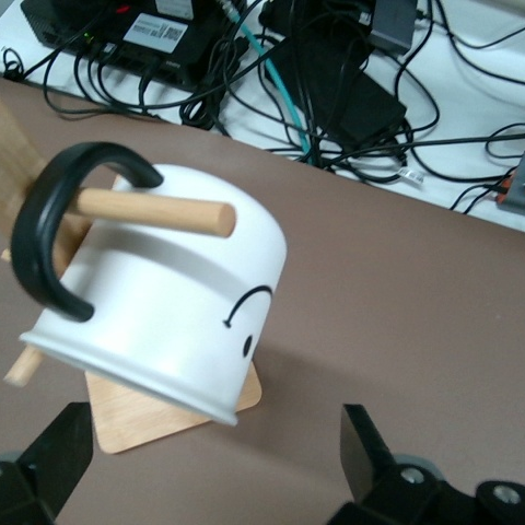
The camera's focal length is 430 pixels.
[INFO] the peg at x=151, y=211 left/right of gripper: left
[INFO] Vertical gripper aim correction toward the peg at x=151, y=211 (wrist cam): up
